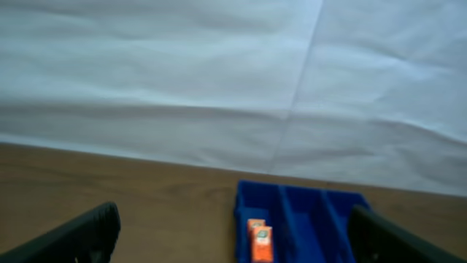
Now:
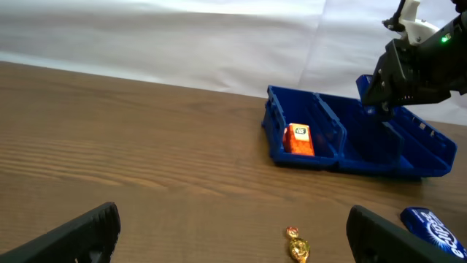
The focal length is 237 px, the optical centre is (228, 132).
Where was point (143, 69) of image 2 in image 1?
[130, 147]
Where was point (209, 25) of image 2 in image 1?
[188, 115]
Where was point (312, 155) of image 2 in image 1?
[271, 260]
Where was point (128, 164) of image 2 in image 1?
out of view
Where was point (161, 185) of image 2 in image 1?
out of view
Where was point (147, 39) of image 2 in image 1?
[132, 124]
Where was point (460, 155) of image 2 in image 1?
hidden
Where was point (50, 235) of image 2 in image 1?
on the gripper
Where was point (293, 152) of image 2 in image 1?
[254, 258]
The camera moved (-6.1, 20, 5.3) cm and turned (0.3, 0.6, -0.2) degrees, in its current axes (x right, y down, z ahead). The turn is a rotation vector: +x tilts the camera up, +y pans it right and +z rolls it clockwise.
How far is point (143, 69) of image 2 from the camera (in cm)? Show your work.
In image 1: (130, 147)
Lens distortion: small
With the camera's turn undone = (130, 147) rotated by (-0.3, -0.6, 0.2) degrees = (127, 148)
Parallax in y = 148 - 69 = 79 px
Pixels from centre = 148 - 132 = 16 px
Depth = (focal length * move down - pixels from centre * move ahead) / parallax = (237 * 20 - 16 * 5.3) / 79 = (4740 - 84.8) / 79 = 4655.2 / 79 = 58.9 cm
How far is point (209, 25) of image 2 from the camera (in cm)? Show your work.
In image 1: (188, 115)
Lens distortion: small
With the camera's turn undone = (188, 115) rotated by (-0.3, -0.6, 0.2) degrees = (186, 116)
Parallax in y = 116 - 25 = 91 px
Pixels from centre = 116 - 132 = -16 px
Depth = (focal length * move down - pixels from centre * move ahead) / parallax = (237 * 20 - (-16) * 5.3) / 91 = (4740 - (-84.8)) / 91 = 4824.8 / 91 = 53.0 cm
